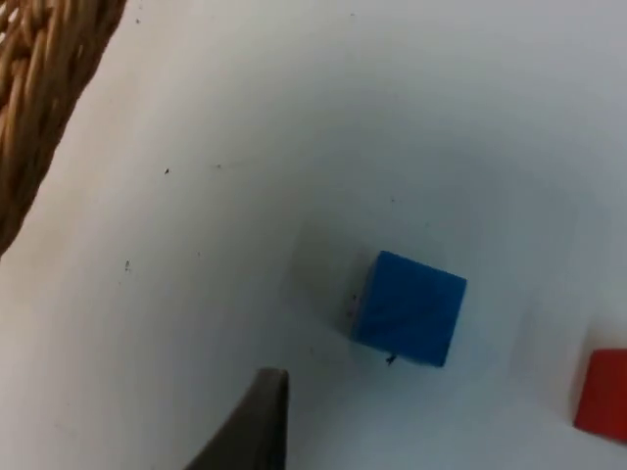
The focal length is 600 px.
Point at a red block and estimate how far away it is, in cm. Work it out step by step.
Location: (600, 393)
Edge pixels: (600, 350), (600, 435)
Apparent size = 435 - 350 = 85 px
Physical size ≈ 4.7 cm
Depth = focal length · physical size / apparent size = 600 · 4.7 / 85 = 33.2 cm
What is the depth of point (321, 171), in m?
0.358
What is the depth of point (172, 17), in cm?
37.6
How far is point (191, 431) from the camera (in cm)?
32.4
